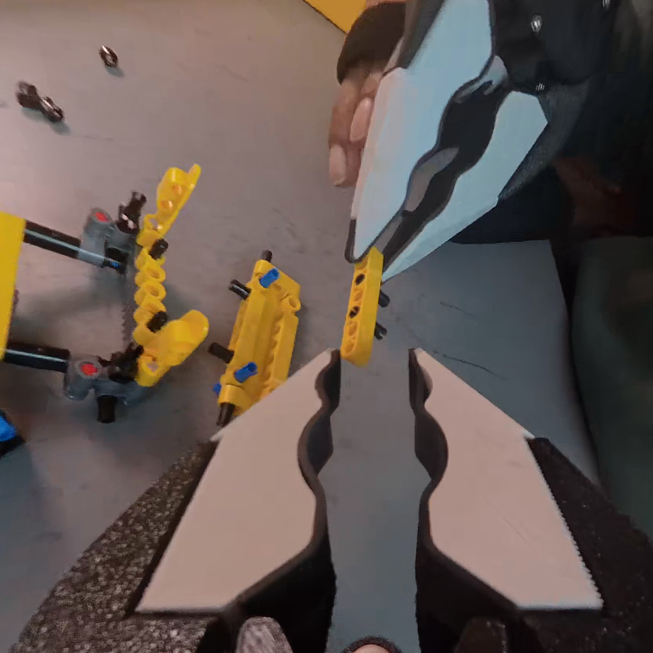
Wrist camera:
The direct distance between the yellow block near (261, 336) and the beam near (361, 313) works out to 5.2 centimetres.
The beam near (361, 313) is at a depth of 15.7 centimetres.
The z-distance from the camera to the point at (119, 376) is 14.5 centimetres.
Checking the point at (323, 367) against the yellow block near (261, 336), the farther from the camera turns out to be the yellow block near (261, 336).
The point at (626, 112) sits 34.4 centimetres from the camera.
From the camera's viewpoint, the closer of the point at (564, 270) and the point at (332, 138) is the point at (332, 138).
